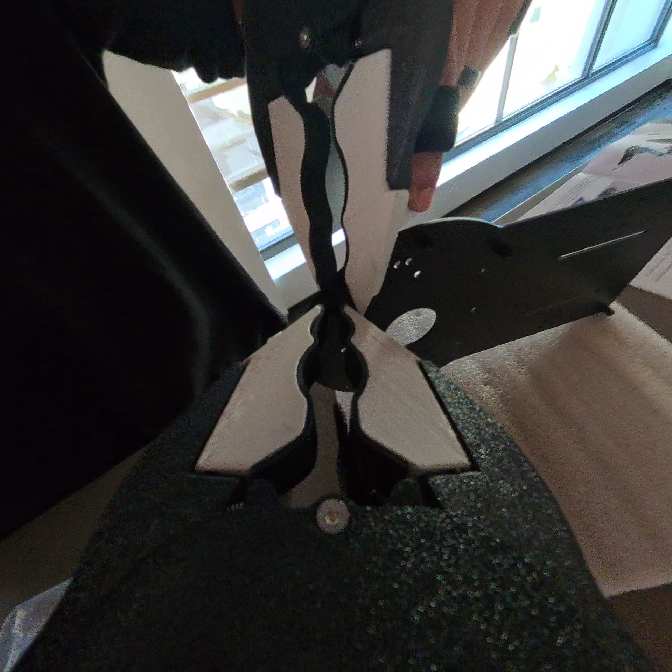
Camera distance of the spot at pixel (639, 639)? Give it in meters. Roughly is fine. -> 0.14 meters.
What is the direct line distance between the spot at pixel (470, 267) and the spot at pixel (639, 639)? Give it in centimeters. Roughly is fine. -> 21 centimeters.
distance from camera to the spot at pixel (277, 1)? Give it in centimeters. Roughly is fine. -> 11 centimeters.
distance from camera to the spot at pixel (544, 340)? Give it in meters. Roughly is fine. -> 0.26 meters.
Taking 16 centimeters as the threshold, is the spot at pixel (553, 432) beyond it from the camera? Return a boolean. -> True
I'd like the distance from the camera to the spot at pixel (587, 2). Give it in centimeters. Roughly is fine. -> 225 centimeters.
